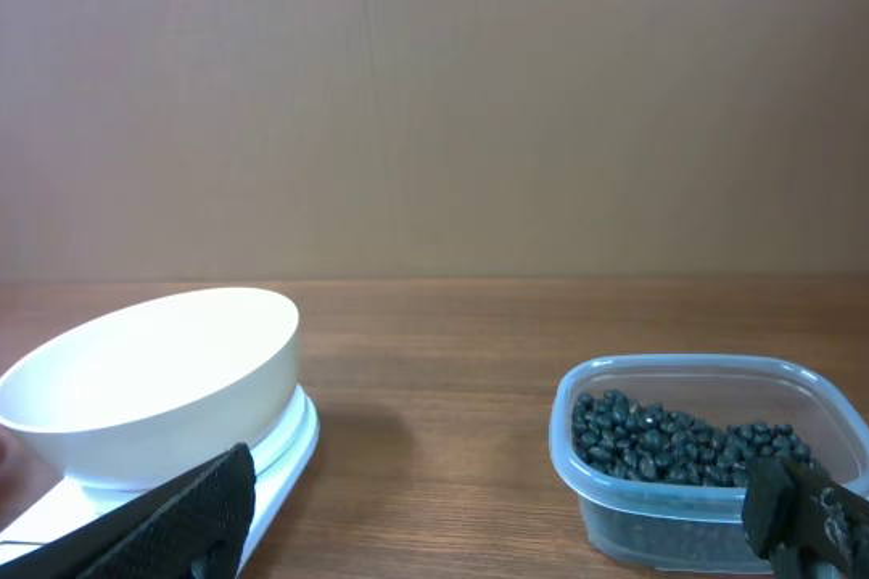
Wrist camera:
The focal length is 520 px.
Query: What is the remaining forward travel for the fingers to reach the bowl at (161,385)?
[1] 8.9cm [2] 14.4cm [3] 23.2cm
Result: 3
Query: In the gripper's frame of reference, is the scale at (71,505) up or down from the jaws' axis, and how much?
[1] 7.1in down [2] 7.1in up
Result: 1
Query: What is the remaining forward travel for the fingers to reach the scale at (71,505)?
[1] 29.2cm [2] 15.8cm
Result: 2
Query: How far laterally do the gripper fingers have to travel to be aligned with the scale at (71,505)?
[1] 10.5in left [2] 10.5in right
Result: 1
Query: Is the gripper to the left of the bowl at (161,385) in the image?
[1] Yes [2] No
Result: 2
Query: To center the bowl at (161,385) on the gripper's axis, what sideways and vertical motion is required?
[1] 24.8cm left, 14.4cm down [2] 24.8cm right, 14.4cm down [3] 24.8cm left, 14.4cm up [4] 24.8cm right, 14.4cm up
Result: 1
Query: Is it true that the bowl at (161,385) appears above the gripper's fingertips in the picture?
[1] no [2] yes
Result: 2
